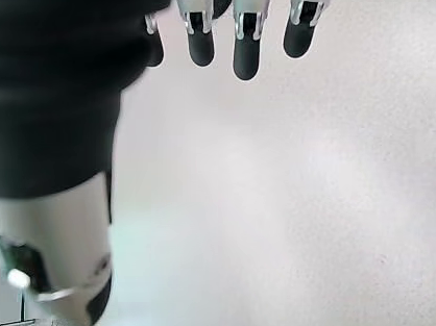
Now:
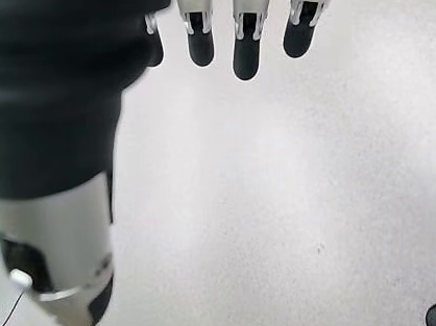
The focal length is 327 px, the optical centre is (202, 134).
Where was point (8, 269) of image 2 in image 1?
on the gripper
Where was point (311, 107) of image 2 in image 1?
[328, 136]
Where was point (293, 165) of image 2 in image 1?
[332, 190]
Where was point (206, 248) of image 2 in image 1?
[285, 290]
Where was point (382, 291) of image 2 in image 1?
out of view
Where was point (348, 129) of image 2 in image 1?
[365, 144]
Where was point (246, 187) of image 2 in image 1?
[301, 223]
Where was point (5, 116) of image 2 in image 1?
on the gripper
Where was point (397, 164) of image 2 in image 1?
[416, 161]
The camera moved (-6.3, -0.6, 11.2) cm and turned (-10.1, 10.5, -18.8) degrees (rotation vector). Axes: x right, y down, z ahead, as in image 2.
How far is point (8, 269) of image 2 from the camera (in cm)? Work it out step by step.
Same point in image 1: it moves with the camera, so can't triangulate
Estimated depth ≈ 7.4 cm
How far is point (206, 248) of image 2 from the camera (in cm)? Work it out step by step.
Same point in image 1: (285, 290)
Lens distortion: small
With the camera's turn undone = (285, 290) rotated by (10.1, -10.5, 18.8) degrees = (180, 230)
Disparity in x = 180 - 206 = -26 px
Pixels from centre = 180 - 202 = -22 px
Depth = (focal length · move right - pixels from centre · move ahead) / disparity = (327 · (-6.3) - (-22) · 11.2) / (-26) = (-2060.1 - (-246.4)) / (-26) = -1813.7 / (-26) = 69.8 cm
